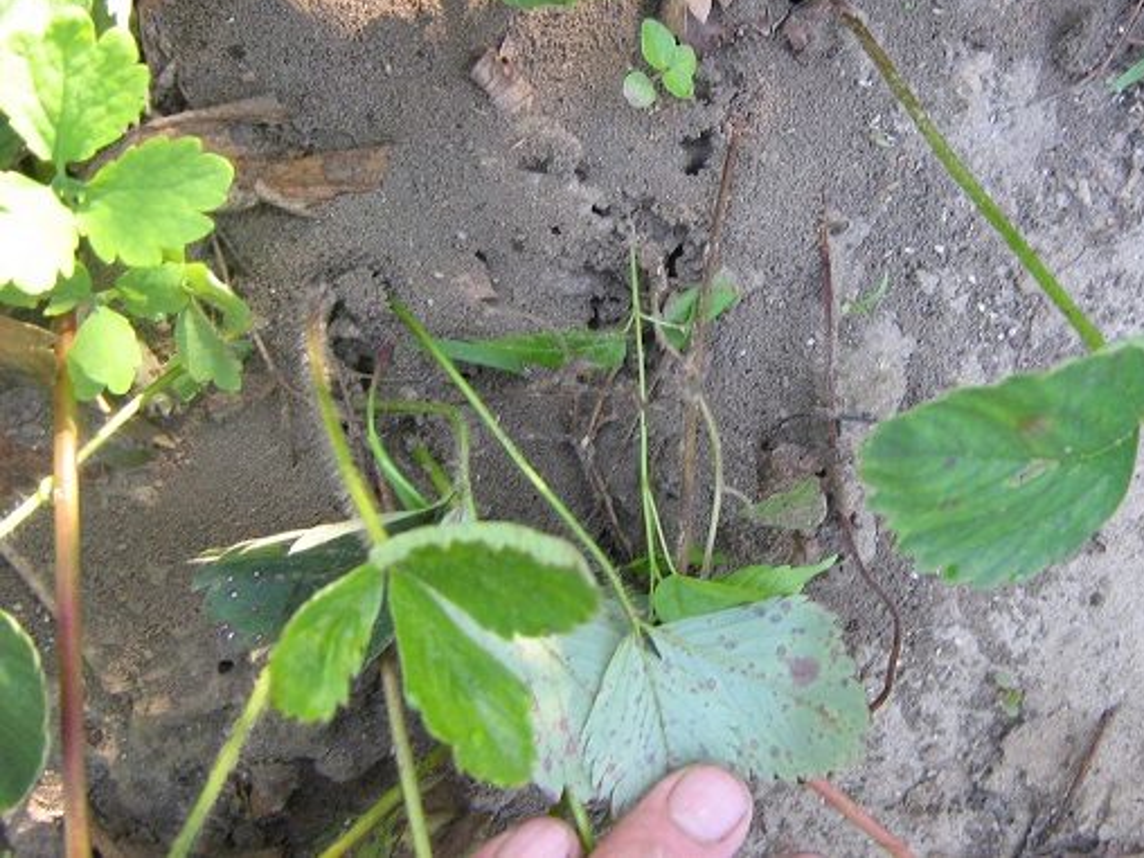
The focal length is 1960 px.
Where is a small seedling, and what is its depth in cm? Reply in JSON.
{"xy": [660, 66], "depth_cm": 36.0}
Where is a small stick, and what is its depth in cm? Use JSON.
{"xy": [703, 350], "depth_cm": 36.9}
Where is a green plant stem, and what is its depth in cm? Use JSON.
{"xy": [971, 181], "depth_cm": 35.0}
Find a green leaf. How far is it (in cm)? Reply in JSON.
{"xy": [1032, 456], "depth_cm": 29.8}
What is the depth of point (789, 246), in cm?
37.2
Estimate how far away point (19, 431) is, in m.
0.367
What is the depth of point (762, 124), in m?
0.370
